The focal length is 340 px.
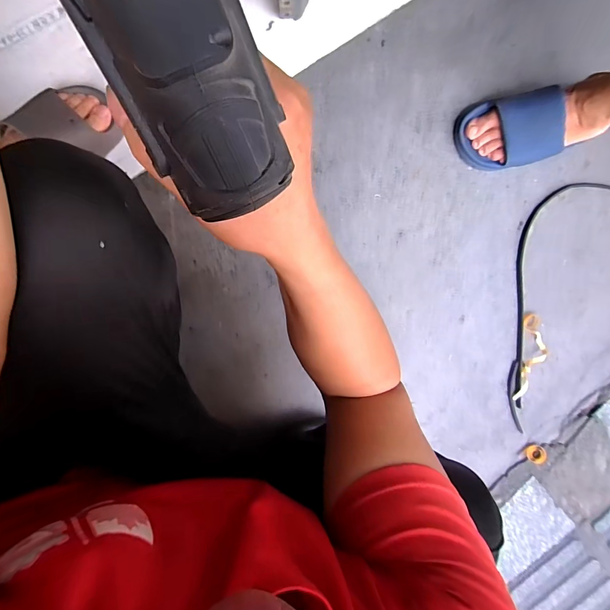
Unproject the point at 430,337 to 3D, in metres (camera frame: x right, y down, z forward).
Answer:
(0.265, 0.069, 0.728)

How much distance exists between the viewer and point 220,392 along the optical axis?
0.677 m

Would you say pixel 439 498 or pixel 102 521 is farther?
pixel 439 498

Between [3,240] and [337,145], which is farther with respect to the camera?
[337,145]

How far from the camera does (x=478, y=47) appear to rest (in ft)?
1.973

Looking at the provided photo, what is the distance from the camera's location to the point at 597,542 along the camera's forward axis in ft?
2.999

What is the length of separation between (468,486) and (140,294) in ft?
1.269

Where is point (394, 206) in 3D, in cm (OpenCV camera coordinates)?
(16.7, -18.5, 64.7)

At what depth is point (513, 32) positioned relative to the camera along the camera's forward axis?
0.608 m

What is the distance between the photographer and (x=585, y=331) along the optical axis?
0.806m

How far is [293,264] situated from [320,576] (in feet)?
0.635

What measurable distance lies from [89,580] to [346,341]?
21.5 centimetres

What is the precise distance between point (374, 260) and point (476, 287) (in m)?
0.225

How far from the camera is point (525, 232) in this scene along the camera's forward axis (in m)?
0.692

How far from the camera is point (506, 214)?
676mm

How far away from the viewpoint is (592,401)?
2.861 feet

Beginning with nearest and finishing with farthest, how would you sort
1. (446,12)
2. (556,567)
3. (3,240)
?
1. (3,240)
2. (446,12)
3. (556,567)

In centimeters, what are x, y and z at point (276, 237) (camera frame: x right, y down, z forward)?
(-1.6, -3.8, 19.3)

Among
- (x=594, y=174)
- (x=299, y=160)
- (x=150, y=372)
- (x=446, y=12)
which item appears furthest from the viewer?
(x=594, y=174)

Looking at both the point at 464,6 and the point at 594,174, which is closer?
the point at 464,6

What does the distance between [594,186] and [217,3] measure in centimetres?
81.5

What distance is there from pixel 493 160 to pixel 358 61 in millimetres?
292

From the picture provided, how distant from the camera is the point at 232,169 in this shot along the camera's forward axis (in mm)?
115
